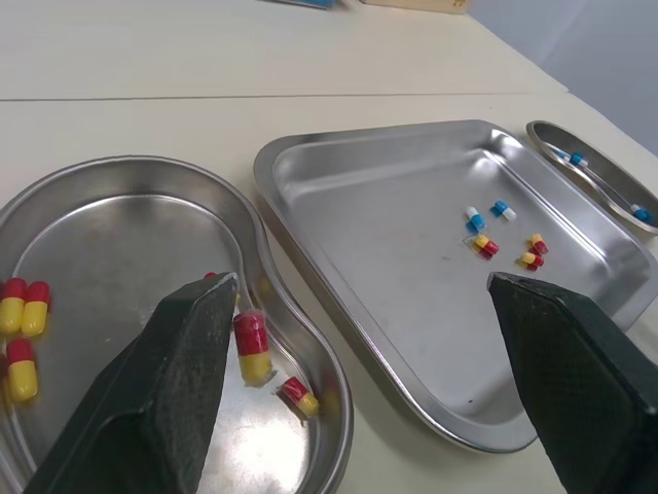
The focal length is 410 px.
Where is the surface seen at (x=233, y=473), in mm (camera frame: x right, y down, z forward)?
(-35, 81, 142)

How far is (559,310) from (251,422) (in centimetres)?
12.4

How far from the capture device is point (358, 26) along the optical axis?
1.684 feet

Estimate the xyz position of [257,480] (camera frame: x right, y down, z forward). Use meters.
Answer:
(-0.026, 0.084, 0.143)

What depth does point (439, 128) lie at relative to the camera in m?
0.35

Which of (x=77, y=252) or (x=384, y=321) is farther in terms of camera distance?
(x=384, y=321)

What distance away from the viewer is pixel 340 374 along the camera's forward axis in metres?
0.16

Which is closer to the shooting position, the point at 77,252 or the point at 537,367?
the point at 537,367

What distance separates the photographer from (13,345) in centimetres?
14.1

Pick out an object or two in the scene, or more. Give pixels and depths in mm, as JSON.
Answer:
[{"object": "red-yellow capsules", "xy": [19, 308], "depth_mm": 147}]

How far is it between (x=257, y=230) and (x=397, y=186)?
0.14 m

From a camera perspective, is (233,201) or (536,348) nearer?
(536,348)

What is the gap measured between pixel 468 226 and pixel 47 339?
0.27 metres

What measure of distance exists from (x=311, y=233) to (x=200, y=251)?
67 millimetres

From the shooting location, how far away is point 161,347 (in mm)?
65

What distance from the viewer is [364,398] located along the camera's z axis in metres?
0.18

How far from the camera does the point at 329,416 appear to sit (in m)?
0.16

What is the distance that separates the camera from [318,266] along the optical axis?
0.641ft
